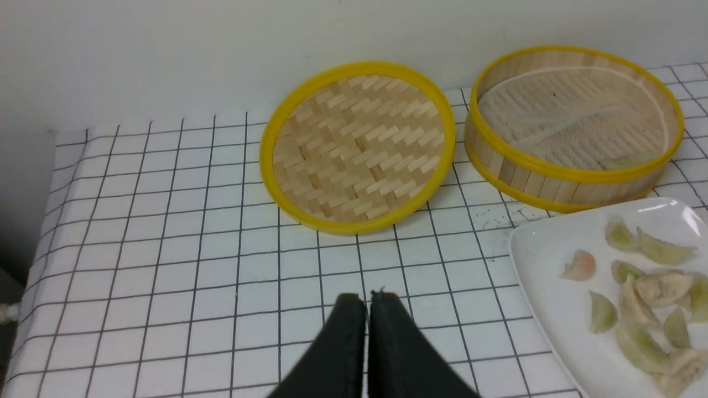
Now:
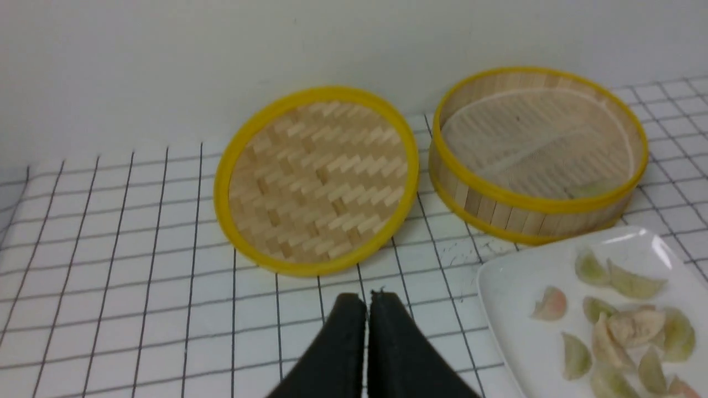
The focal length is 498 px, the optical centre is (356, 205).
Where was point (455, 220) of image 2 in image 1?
[489, 188]
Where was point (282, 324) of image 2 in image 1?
[323, 274]
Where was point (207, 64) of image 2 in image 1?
[257, 35]
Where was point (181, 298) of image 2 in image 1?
[230, 249]
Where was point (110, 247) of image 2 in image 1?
[164, 202]
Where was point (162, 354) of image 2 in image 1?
[215, 295]
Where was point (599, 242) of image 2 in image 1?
[630, 211]
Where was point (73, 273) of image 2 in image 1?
[132, 224]
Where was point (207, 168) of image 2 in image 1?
[252, 135]
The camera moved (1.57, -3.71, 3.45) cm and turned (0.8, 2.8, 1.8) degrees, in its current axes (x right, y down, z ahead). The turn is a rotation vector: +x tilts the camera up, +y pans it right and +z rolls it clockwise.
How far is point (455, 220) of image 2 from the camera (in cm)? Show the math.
Same point in image 1: (489, 188)
Lens distortion: small
Without the rotation = (489, 188) rotated by (-0.8, -2.8, -1.8) degrees = (463, 191)
Disparity in y = 191 − 220 = -29 px
Pixels from centre = 191 − 205 = -14 px
Depth = (focal length × move down − pixels from centre × move ahead) / disparity = (498 × (-3.71) − (-14) × 3.45) / (-29) = (-1847.58 − (-48.3)) / (-29) = -1799.28 / (-29) = 62.0 cm
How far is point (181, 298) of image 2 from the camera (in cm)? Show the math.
Same point in image 1: (230, 249)
Lens distortion: small
Without the rotation = (230, 249) rotated by (-0.8, -2.8, -1.8) degrees = (205, 261)
Disparity in y = 261 − 298 = -37 px
Pixels from centre = 261 − 205 = 56 px
Depth = (focal length × move down − pixels from centre × move ahead) / disparity = (498 × (-3.71) − 56 × 3.45) / (-37) = (-1847.58 − 193.2) / (-37) = -2040.78 / (-37) = 55.2 cm
